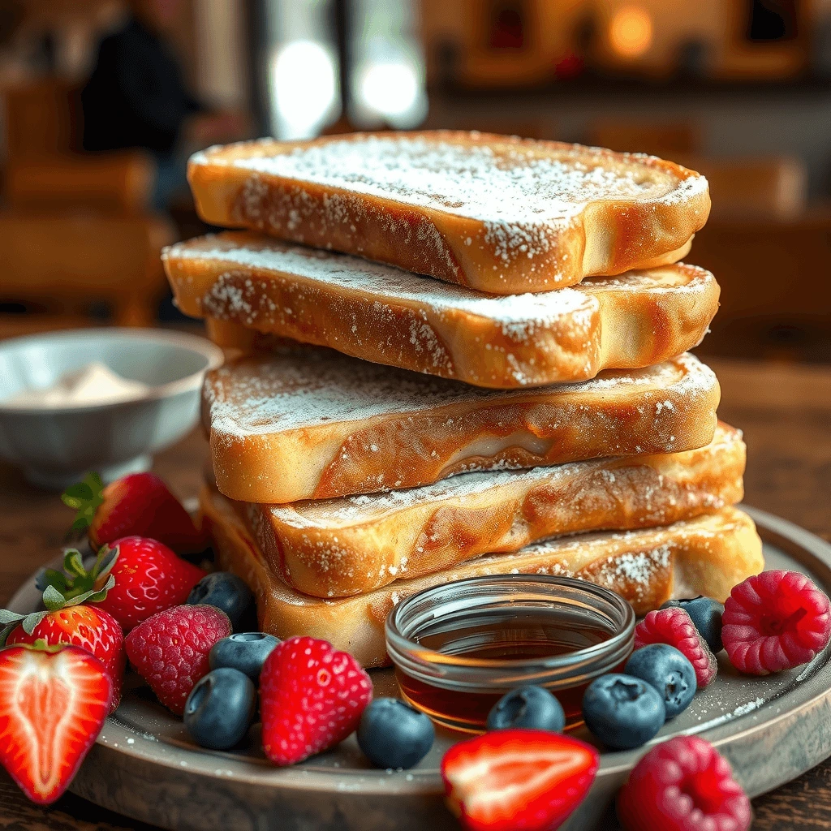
The camera sees the french toast slice at [583, 557] at a depth of 37 cm.
Of the strawberry at [131, 577] and the raspberry at [310, 699], nearest the camera position is the raspberry.
The glass bowl of syrup at [505, 644] is at a depth of 34 cm.
The french toast slice at [583, 557] lies at a distance from the raspberry at [310, 699] of about 9 cm.
